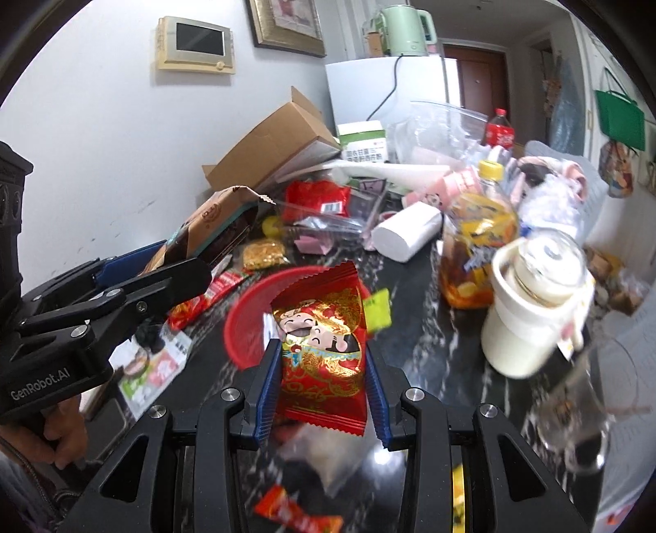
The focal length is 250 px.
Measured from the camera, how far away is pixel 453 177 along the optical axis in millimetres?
426

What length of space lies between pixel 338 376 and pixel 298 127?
1.333 feet

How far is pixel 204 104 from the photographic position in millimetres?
436

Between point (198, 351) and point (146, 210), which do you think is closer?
point (198, 351)

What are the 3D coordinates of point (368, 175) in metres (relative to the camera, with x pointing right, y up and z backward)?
(0.110, 0.254, -0.569)

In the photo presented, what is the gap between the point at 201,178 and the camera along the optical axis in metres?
0.494

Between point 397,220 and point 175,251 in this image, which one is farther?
point 397,220

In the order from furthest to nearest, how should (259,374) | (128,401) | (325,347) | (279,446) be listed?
(128,401)
(279,446)
(325,347)
(259,374)

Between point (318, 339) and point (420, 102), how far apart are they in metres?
0.573

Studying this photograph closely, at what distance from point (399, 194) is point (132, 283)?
2.106 feet

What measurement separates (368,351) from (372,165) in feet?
1.333

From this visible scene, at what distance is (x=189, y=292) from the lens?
109mm

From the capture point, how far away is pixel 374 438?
21.5 centimetres

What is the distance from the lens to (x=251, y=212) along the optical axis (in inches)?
4.67

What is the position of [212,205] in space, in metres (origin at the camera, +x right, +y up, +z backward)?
(-0.052, 0.035, -0.108)

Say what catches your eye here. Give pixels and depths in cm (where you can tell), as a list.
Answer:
- red basket (249, 308): 32.8 cm
- green stick packet (376, 314): 25.0 cm
- white jar (533, 312): 14.8 cm
- cardboard box (271, 143): 39.1 cm
- glass mug (586, 406)
- black marble table (425, 328): 31.1 cm

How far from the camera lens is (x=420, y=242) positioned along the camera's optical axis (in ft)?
1.358

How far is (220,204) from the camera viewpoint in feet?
0.357
